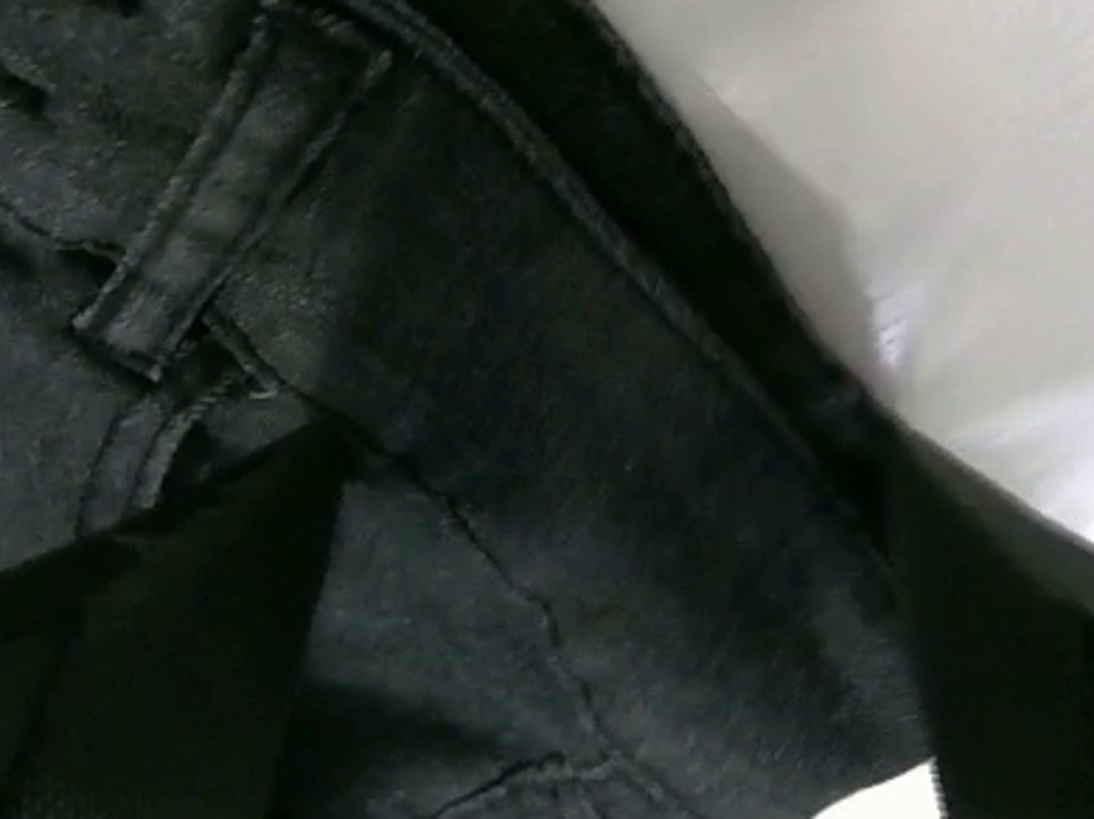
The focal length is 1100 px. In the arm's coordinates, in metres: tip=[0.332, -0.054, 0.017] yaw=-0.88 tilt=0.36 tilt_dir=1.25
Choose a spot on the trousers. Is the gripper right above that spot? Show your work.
Trousers: at (116, 183)
Where the gripper would land: (594, 466)
Error right in the picture ≈ -0.054 m
Error up in the picture ≈ 0.042 m
Picture right, in the arm's axes = (cos(yaw), sin(yaw)) = (cos(-0.88), sin(-0.88)) = (0.637, -0.771)
Picture up, in the arm's axes = (-sin(yaw), cos(yaw)) = (0.771, 0.637)
Move = error right × picture right + error up × picture up = -0.054 × (0.637, -0.771) + 0.042 × (0.771, 0.637) = (-0.002, 0.068) m
New position = tip + move = (0.332, -0.054) + (-0.002, 0.068) = (0.330, 0.014) m
Distance to move = √((-0.002)² + 0.068²) = 0.068 m
Lined up (within 0.02 m)? 0.068 ≥ 0.02, so no
